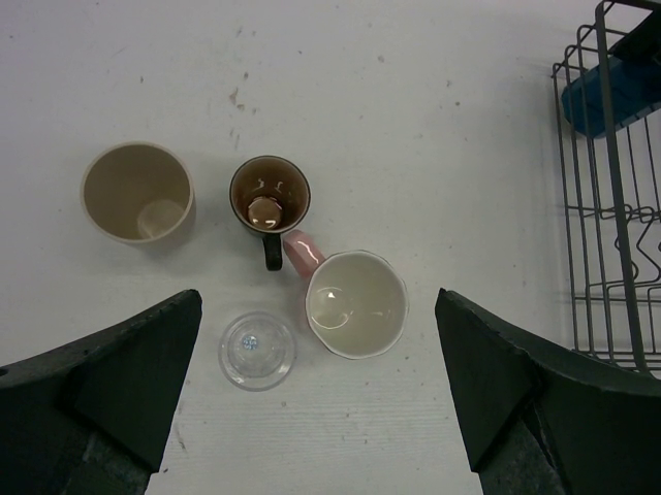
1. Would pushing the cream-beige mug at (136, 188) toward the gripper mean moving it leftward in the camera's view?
No
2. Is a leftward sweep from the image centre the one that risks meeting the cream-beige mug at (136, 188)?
Yes
